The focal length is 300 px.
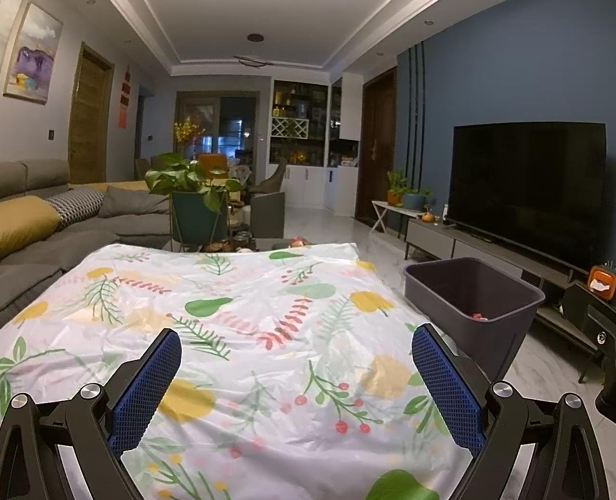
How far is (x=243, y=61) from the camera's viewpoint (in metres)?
3.37

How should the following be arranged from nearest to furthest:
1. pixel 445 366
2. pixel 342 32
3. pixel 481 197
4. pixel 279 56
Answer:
pixel 445 366 < pixel 481 197 < pixel 342 32 < pixel 279 56

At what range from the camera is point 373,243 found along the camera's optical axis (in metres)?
3.16

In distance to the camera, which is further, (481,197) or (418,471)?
(481,197)

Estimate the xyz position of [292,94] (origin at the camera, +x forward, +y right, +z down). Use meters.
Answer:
(4.667, -0.259, -2.744)

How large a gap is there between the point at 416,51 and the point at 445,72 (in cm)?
69.0

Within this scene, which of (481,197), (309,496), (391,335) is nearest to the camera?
(309,496)

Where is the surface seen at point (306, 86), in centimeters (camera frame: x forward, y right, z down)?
(465.3, -1.2, -292.1)

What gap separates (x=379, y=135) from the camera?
3941 millimetres

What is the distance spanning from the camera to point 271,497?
0.18m

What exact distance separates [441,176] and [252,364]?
280.3 cm

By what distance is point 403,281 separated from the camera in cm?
210.7

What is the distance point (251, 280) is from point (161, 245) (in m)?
1.28

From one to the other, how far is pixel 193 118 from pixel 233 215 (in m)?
4.28

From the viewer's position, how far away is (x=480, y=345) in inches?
14.37

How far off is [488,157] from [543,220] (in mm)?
676

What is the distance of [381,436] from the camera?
0.24 metres

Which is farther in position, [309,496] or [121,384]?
[309,496]

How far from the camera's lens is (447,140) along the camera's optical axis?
8.048ft

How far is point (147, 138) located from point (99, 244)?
403.0 centimetres

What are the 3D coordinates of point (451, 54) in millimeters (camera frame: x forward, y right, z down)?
(2123, 1412, -1891)

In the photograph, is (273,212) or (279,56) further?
(279,56)

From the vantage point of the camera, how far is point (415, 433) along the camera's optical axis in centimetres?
24.5
